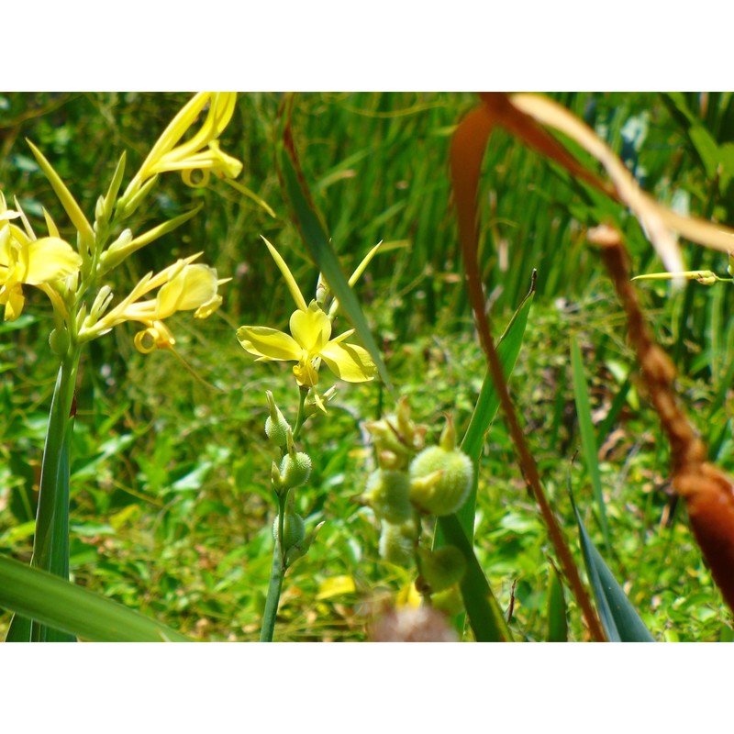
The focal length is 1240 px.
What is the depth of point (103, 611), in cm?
51.6
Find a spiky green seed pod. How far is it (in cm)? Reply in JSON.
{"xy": [440, 480], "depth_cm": 44.2}
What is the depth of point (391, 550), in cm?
44.8
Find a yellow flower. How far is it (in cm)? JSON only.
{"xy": [165, 303], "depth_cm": 64.9}
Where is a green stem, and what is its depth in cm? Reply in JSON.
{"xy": [52, 500], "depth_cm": 62.8}
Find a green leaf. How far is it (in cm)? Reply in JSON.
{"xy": [474, 452], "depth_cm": 59.9}
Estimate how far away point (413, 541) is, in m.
0.445
